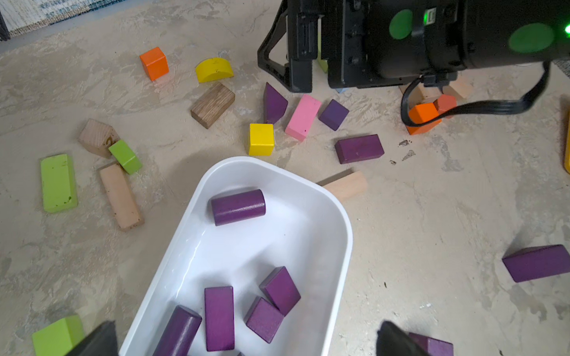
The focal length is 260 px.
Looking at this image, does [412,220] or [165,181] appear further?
[412,220]

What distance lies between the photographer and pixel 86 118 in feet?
1.016

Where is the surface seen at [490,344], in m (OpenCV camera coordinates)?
(0.228, 0.177, 0.331)

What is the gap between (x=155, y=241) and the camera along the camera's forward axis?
0.281m

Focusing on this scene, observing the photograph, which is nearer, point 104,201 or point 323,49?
point 323,49

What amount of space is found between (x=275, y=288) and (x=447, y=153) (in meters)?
0.310

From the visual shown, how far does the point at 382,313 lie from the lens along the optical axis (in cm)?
31.5

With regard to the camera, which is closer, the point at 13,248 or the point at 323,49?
the point at 323,49

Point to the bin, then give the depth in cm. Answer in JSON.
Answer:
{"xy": [243, 252], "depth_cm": 29.9}

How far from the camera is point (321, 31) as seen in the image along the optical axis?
0.657 feet

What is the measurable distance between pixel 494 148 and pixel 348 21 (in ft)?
1.179

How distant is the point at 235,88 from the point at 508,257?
0.405m

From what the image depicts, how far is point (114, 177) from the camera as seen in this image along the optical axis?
0.922 ft

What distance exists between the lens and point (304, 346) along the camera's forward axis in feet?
0.876

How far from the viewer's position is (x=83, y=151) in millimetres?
296

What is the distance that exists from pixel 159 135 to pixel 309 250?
0.232 metres

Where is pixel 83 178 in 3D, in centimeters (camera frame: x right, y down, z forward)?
(-24.2, 0.0, 28.6)

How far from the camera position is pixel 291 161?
0.354 metres
